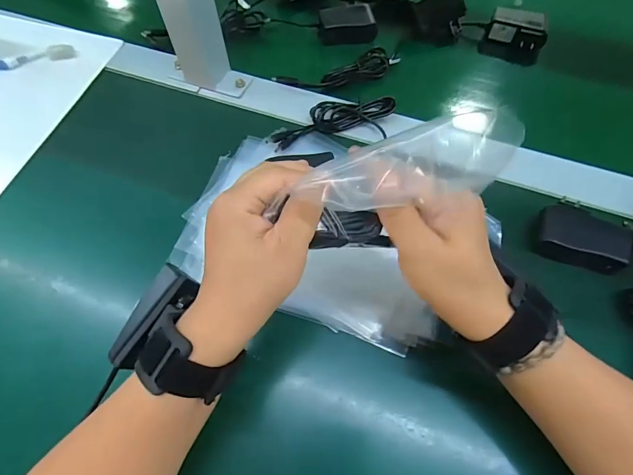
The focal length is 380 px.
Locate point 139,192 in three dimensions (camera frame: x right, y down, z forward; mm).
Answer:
(-242, -61, 519)

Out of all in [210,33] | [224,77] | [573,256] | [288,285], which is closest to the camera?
[288,285]

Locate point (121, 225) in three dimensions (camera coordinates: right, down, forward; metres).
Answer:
(-0.260, -0.016, 0.504)

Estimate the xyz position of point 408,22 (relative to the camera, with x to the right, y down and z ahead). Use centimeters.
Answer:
(12.2, -28.3, 50.0)

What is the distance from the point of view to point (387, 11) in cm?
51.7

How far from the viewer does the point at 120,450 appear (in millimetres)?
230

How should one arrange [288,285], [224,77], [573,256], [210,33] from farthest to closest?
[224,77], [210,33], [573,256], [288,285]

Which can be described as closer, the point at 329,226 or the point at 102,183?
the point at 329,226

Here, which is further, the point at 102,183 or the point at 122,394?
the point at 102,183

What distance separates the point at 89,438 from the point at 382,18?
0.556 meters

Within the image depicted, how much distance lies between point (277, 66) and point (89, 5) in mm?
369

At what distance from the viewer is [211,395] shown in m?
0.215

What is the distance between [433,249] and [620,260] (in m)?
0.224

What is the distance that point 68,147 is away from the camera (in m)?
0.444

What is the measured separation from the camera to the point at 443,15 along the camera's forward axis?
0.502m

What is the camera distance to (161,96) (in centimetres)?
51.7

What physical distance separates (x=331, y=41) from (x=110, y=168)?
0.333 metres

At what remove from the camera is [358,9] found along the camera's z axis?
495 millimetres

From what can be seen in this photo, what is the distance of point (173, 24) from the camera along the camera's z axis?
394 millimetres

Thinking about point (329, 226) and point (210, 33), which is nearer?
point (329, 226)

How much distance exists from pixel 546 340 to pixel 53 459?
0.292 meters

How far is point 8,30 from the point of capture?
0.504m

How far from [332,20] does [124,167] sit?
1.088 ft
